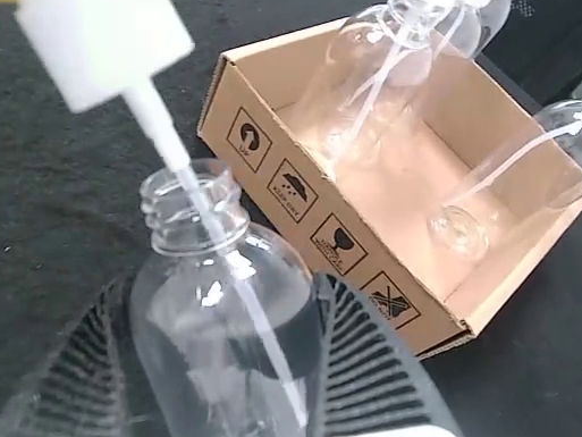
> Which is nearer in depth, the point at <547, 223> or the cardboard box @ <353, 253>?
The cardboard box @ <353, 253>
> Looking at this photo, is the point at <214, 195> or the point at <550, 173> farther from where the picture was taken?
The point at <550, 173>
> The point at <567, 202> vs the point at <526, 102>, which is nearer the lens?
The point at <567, 202>
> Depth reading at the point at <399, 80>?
20.9 cm
